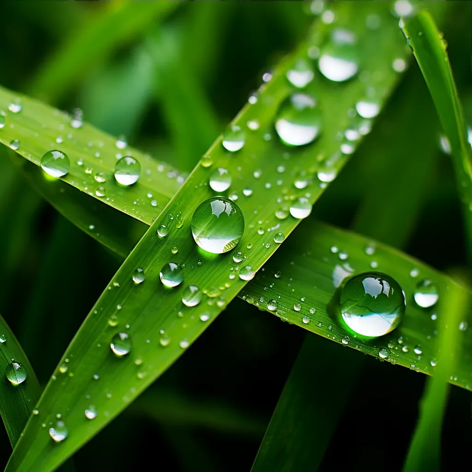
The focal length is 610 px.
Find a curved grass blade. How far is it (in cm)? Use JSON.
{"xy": [198, 268], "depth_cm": 4.5}
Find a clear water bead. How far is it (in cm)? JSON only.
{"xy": [372, 303], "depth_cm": 4.5}
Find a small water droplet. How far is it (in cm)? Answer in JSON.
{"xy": [217, 225], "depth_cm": 4.5}
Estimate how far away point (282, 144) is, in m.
0.05
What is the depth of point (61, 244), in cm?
5.7
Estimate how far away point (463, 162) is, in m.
0.05
